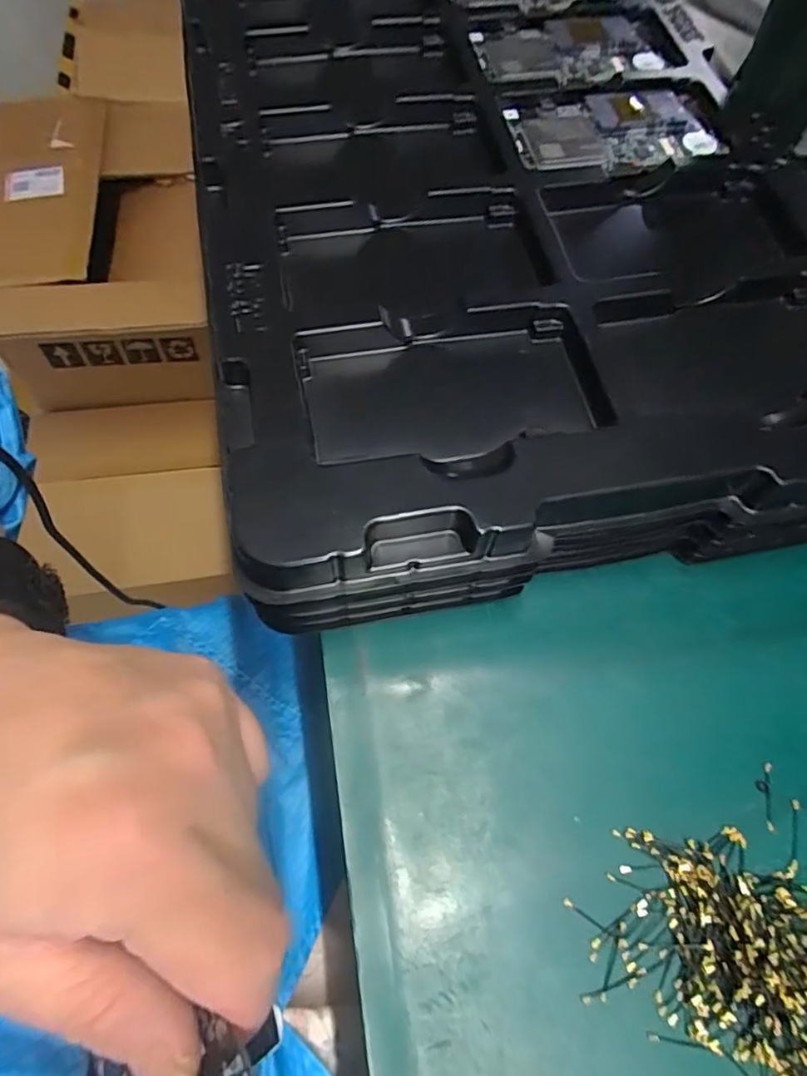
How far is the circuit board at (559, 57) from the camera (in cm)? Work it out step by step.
Edge pixels: (479, 64), (650, 43)
Real size ≈ 11.2 cm
Size in the image = √((650 − 479)² + (64 − 43)²) = 172 px
Focal length ≈ 570 px
Depth = focal length × real size / size in the image = 570 × 11.2 / 172 = 37.1 cm
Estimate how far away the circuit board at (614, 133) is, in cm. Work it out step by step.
Edge pixels: (516, 148), (701, 121)
Real size ≈ 11.0 cm
Size in the image = √((701 − 516)² + (148 − 121)²) = 187 px
Depth = focal length × real size / size in the image = 570 × 11.0 / 187 = 33.5 cm
